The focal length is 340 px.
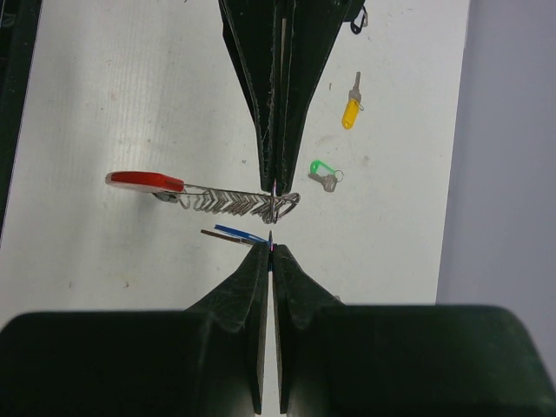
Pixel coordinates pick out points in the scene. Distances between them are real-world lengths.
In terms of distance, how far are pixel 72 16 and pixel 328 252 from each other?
0.409 meters

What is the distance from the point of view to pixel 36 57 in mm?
295

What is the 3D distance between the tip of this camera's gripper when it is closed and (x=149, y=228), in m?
0.244

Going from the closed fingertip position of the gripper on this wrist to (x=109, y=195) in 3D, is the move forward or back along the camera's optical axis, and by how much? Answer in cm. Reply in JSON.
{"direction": "forward", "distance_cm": 18.4}

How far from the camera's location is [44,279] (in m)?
0.305

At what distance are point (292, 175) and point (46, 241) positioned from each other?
27.4 centimetres

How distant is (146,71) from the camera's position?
34.9cm

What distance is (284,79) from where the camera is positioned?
0.114m

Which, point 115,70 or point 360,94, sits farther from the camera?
point 360,94

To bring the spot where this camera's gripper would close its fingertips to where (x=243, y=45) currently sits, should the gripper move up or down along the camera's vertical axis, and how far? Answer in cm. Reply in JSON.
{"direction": "up", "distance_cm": 7.0}

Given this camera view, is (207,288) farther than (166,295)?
Yes

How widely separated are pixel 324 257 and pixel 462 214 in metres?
0.358

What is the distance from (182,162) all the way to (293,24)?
290 millimetres

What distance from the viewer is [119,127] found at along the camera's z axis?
0.336 m

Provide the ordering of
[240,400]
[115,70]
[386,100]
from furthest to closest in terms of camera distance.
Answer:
1. [386,100]
2. [115,70]
3. [240,400]

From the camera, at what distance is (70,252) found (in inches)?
12.43

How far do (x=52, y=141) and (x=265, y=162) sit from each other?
265mm

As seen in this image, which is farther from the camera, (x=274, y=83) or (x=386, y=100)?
(x=386, y=100)

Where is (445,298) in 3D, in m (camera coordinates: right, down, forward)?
(0.341, 0.184, 0.686)

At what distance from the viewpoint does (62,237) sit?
1.024ft

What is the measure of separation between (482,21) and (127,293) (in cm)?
83.0

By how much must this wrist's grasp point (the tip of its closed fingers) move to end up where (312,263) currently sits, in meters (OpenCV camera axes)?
(0.054, 0.062, 0.340)

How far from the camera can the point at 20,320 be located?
0.033 metres

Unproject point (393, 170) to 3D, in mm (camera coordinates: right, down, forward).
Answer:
(203, -63, 588)

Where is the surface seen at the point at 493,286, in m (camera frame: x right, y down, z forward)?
(0.397, 0.144, 0.617)

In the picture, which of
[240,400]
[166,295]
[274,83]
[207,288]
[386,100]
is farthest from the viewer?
[386,100]

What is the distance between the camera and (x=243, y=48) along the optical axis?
109mm
